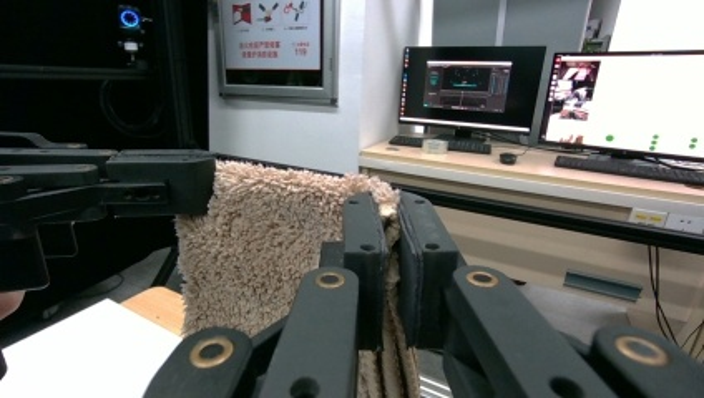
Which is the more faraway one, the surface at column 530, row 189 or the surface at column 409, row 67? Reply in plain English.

The surface at column 409, row 67 is farther.

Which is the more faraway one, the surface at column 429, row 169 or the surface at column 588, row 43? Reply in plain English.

The surface at column 588, row 43 is farther.

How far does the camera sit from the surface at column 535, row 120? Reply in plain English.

The surface at column 535, row 120 sits about 1.52 m away.

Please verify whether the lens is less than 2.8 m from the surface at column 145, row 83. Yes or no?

Yes

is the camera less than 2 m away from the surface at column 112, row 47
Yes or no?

Yes

